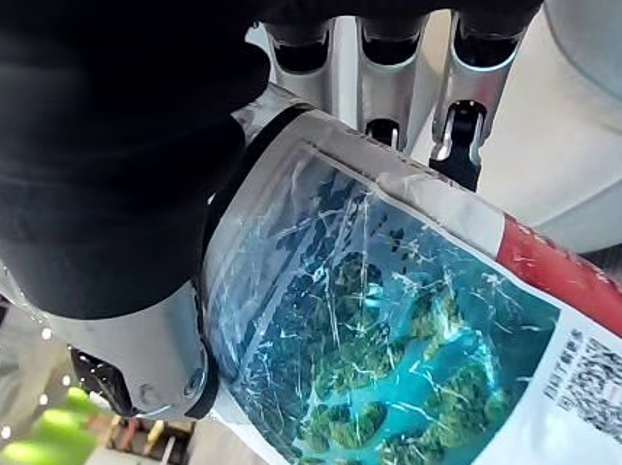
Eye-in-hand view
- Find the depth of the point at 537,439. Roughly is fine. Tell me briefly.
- Approximately 0.07 meters.
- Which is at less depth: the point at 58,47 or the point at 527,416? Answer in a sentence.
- I'd say the point at 58,47.
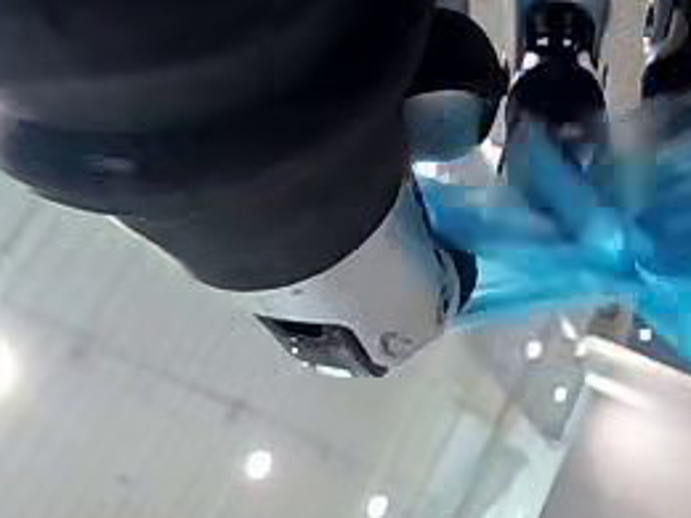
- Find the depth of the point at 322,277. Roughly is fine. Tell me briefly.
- Approximately 0.11 meters.
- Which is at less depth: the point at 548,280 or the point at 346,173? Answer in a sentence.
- I'd say the point at 346,173.
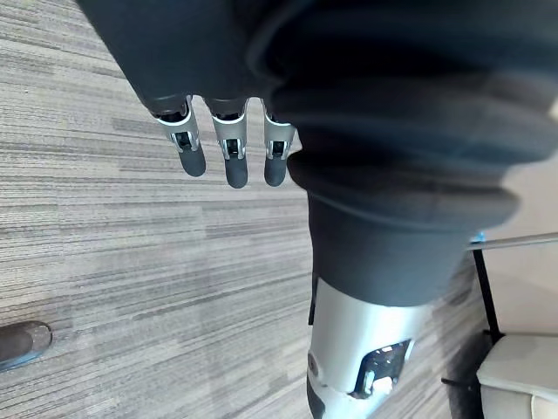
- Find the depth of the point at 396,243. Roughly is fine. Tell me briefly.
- Approximately 0.06 meters.
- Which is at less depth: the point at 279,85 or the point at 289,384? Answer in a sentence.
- I'd say the point at 279,85.
